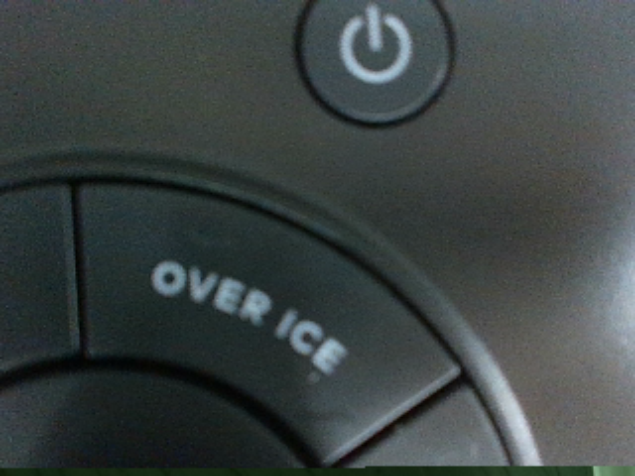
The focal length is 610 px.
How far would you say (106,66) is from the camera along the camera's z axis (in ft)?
0.15

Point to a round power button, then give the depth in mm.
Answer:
[374, 50], 48 mm

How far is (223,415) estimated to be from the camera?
4.6cm

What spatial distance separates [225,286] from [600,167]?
0.03 m

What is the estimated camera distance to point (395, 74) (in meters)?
0.05

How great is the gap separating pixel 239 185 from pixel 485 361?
0.078ft

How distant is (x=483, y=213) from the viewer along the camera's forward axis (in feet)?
0.16

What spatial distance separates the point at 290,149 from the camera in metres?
0.05

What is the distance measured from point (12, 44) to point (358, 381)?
0.121ft

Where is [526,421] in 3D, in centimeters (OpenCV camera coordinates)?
(1.6, 1.5, 4.9)

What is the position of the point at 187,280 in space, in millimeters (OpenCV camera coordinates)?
(-11, 3, 46)

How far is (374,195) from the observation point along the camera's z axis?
1.89 inches

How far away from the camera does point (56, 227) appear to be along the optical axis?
0.04 m

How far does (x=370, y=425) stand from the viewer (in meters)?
0.05
